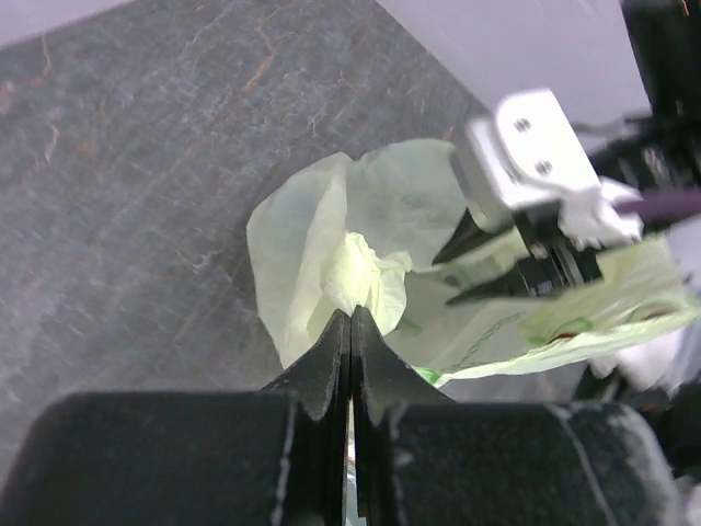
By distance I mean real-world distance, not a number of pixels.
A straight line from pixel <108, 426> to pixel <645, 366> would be 24 inches long.
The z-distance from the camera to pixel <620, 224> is 7 inches.
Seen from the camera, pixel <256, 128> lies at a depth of 19 inches.
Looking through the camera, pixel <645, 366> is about 20 inches away.
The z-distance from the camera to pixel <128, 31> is 19 inches.
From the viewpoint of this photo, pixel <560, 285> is 8 inches away.
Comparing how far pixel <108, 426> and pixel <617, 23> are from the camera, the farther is pixel <617, 23>.
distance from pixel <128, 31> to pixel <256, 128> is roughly 7 inches
